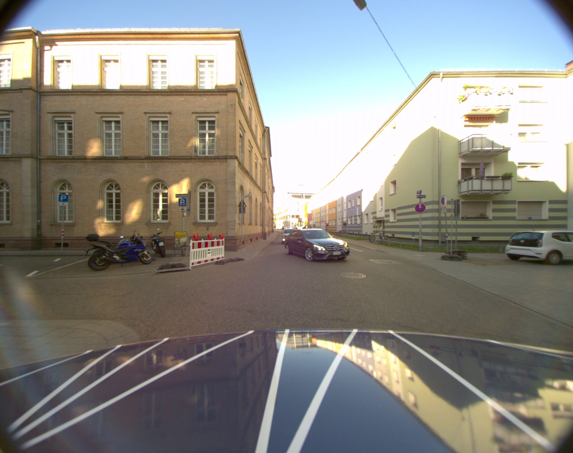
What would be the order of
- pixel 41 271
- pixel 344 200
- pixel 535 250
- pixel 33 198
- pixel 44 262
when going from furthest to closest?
pixel 344 200
pixel 33 198
pixel 44 262
pixel 535 250
pixel 41 271

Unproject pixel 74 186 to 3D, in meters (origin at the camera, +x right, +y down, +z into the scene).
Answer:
(-13.43, -2.64, 12.68)

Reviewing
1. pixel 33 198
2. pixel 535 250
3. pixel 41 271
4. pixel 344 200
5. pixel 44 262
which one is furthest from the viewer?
pixel 344 200

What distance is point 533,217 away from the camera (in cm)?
1449

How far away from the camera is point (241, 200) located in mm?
15121

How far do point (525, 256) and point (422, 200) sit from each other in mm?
7139

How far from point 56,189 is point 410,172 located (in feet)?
83.5

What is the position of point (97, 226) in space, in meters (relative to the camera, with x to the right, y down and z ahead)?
(-12.02, -0.16, 12.73)

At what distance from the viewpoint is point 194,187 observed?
1263 cm

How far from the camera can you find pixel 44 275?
285 inches

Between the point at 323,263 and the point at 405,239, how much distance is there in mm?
12621

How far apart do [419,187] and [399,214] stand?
3.45 m

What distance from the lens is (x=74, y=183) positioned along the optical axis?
12.7 m

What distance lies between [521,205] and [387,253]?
35.5ft

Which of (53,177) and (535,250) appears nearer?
(535,250)

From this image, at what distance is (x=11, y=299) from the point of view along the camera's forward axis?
15.9ft

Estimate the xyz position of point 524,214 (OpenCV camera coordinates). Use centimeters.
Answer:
(1702, -100, 1449)

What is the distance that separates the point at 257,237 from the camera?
810 inches

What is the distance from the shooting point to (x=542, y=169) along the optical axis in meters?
14.4

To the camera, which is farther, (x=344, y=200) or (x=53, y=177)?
(x=344, y=200)

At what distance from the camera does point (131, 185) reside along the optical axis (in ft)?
41.6

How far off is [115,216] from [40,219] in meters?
4.51

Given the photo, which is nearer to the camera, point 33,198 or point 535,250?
point 535,250
